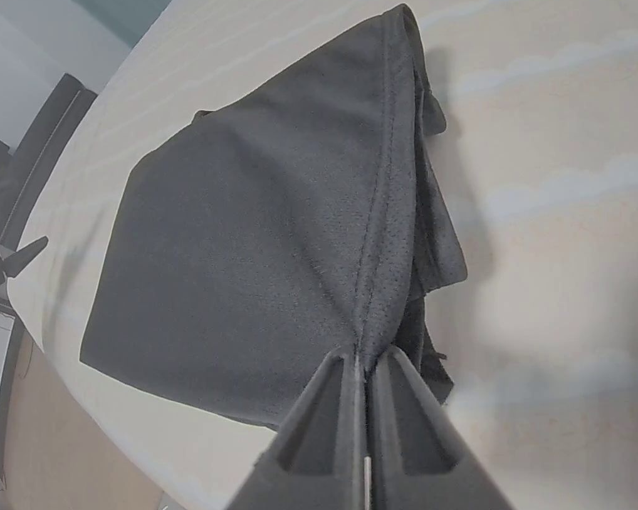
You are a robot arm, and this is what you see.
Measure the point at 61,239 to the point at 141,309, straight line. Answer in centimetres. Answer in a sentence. The distance is about 40.3 cm.
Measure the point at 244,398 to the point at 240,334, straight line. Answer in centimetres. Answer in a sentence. The distance is about 3.0 cm.
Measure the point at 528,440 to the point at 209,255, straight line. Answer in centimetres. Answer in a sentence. The distance is about 17.7 cm.
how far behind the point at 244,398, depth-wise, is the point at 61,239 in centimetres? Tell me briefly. Roughly 32.3 cm farther from the camera.
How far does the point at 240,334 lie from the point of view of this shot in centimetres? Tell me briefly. Roughly 16.2 cm from the viewpoint.
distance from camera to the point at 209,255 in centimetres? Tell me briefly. Approximately 18.9 cm.
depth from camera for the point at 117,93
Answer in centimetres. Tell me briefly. Around 65.4 cm.
